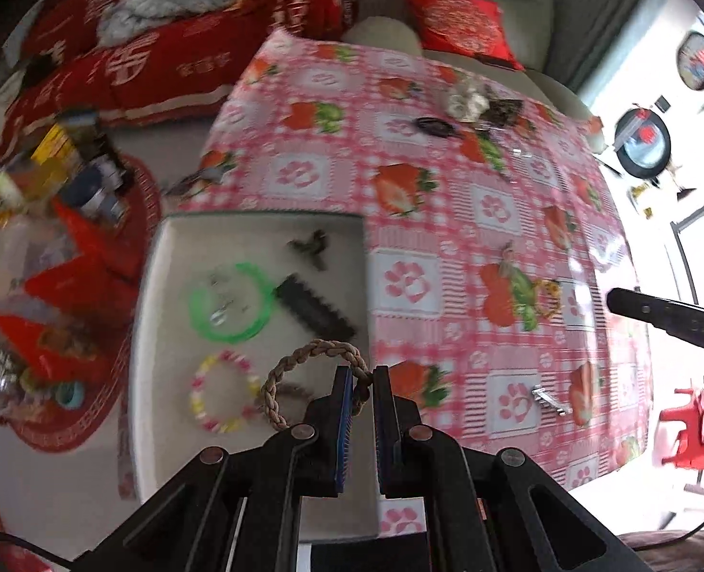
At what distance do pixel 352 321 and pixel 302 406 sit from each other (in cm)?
8.7

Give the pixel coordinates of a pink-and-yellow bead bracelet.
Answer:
[224,390]

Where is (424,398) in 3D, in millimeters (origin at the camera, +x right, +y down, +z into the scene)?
(67, 104, 255)

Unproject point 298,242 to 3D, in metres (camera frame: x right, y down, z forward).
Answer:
(-0.051, -0.041, 0.277)

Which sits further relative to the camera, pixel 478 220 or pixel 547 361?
pixel 478 220

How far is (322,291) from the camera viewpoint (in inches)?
10.74

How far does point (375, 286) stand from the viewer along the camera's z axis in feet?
0.947

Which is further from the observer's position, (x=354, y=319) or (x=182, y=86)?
(x=182, y=86)

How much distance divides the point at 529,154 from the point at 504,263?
266 millimetres

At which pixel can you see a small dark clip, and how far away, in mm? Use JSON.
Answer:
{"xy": [309, 247], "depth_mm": 274}

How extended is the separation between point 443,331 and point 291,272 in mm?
159

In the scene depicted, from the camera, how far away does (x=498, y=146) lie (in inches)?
16.06

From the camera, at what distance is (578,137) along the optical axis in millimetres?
499

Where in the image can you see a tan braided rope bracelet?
[298,374]

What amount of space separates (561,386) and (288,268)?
1.113 ft

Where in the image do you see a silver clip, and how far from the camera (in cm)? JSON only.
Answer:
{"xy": [548, 397], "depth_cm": 26.4}

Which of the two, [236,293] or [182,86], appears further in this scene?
[182,86]

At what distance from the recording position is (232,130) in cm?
35.2

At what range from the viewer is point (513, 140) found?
1.390 ft

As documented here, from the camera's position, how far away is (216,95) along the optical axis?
90.0 centimetres

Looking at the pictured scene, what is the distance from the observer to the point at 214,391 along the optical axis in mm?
225

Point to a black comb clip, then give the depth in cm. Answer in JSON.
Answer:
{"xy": [313, 310], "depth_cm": 26.3}

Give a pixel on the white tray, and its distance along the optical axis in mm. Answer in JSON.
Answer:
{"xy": [169, 353], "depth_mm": 234}
